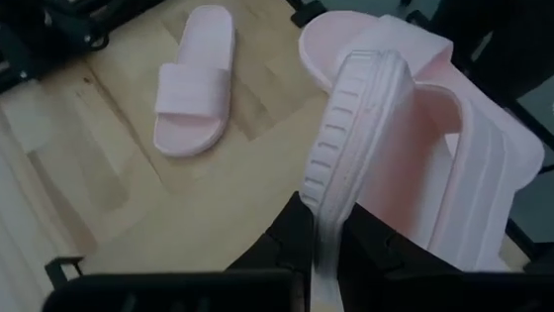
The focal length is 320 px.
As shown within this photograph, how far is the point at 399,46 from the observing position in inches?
10.73

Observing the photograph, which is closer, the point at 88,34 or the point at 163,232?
the point at 163,232

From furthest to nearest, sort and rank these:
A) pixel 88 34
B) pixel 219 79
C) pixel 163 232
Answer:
1. pixel 88 34
2. pixel 219 79
3. pixel 163 232

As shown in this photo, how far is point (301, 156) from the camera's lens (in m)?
0.312

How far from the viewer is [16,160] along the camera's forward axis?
0.494m

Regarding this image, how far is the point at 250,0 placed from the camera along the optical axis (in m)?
0.556

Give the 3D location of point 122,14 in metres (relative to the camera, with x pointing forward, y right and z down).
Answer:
(0.547, -0.261, -0.238)

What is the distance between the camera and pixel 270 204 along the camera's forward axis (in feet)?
0.975

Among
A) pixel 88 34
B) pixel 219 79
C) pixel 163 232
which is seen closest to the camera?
pixel 163 232

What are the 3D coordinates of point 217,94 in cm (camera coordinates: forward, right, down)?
(45.4, -8.4, -8.6)

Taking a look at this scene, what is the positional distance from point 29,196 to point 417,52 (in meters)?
0.539

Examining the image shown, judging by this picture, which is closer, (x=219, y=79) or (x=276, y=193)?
(x=276, y=193)

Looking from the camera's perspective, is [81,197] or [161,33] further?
[161,33]

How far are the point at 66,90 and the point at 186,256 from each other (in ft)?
1.316

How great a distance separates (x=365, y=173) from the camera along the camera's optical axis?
0.088 metres

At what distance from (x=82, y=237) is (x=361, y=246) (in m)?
0.481

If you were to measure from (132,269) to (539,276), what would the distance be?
30.6 centimetres

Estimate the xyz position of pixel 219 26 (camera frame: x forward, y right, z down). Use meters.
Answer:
(0.512, -0.092, -0.206)

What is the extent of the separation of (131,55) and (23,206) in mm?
274

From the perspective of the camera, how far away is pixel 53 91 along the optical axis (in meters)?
0.526

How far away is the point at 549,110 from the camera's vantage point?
1212 millimetres

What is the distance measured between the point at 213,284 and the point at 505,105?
0.349 m

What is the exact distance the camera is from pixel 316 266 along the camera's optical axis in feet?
0.296
